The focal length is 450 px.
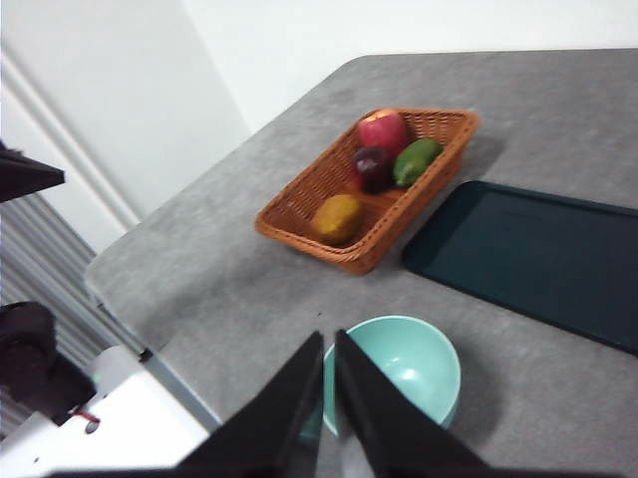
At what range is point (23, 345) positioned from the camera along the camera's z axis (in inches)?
17.97

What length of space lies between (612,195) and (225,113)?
1251 millimetres

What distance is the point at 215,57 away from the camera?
4.591 feet

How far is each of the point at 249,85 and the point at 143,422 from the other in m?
1.12

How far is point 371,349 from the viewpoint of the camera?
0.41 meters

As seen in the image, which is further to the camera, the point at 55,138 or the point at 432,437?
the point at 55,138

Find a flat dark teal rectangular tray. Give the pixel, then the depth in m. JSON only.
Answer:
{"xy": [543, 259], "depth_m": 0.459}

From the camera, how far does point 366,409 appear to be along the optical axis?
0.268 ft

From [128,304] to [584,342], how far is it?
583mm

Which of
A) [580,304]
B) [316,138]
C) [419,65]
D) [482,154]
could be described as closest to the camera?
[580,304]

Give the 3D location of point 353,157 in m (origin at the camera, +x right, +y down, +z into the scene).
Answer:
(0.036, -0.111, 0.620)

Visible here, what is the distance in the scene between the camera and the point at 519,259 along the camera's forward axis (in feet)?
1.54

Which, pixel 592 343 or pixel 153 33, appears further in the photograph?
pixel 153 33

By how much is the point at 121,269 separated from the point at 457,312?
21.79 inches

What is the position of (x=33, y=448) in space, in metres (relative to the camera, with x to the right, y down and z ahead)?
(-0.339, 0.244, 0.517)

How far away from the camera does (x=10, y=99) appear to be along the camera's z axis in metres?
1.18

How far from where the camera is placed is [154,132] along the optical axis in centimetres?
141.0

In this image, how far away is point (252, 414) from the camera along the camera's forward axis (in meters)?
0.08
